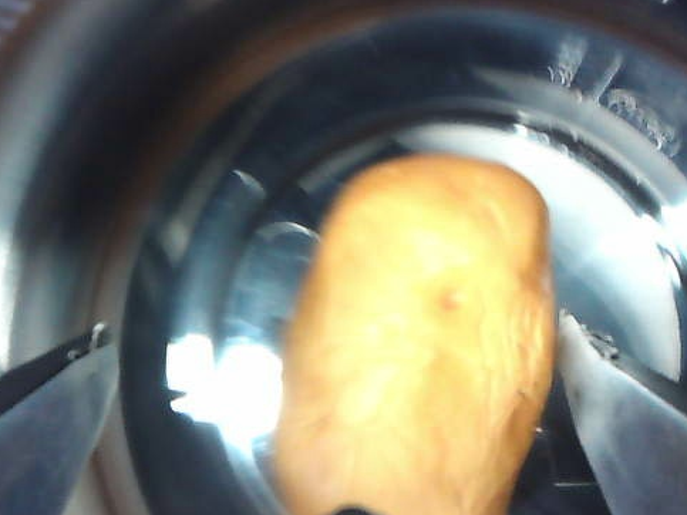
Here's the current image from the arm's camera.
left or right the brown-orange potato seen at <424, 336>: right
